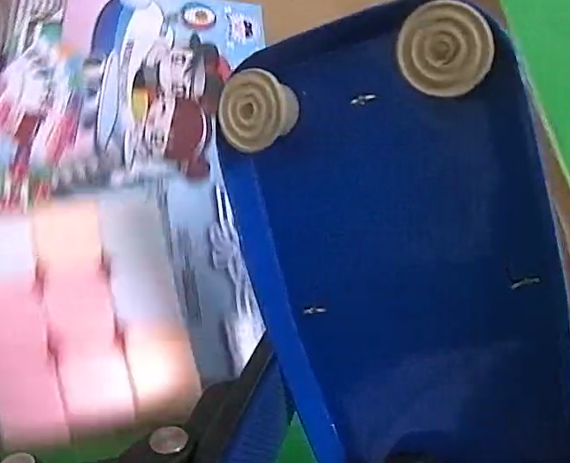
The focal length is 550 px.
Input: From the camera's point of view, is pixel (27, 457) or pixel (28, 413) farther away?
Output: pixel (28, 413)
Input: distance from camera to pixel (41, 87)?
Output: 192 millimeters
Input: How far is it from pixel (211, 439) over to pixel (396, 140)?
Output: 59 millimeters
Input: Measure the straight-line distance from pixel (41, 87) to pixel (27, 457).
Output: 152 millimeters
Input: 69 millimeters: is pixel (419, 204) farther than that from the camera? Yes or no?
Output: yes
